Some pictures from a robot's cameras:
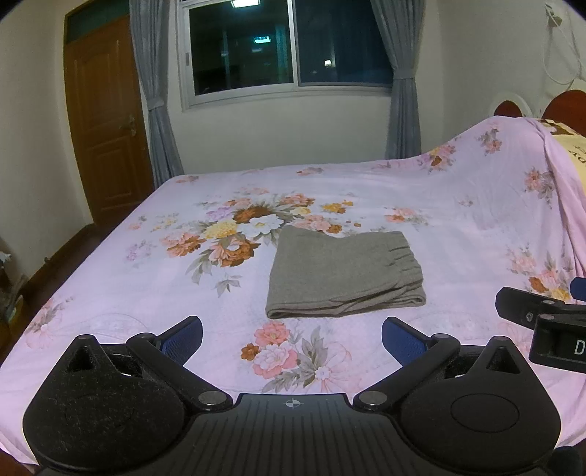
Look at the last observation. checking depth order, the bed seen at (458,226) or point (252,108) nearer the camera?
the bed seen at (458,226)
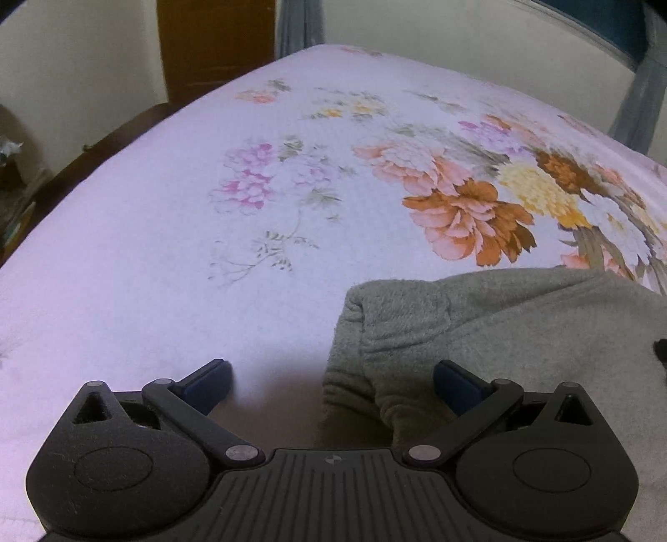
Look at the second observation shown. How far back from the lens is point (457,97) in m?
0.4 m
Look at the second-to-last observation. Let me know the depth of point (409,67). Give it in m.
1.6 m
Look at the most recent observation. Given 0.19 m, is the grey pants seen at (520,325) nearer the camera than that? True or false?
true
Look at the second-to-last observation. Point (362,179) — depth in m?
1.1 m
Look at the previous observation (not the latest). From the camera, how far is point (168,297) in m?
0.5 m
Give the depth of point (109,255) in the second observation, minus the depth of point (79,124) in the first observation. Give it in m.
-1.5 m
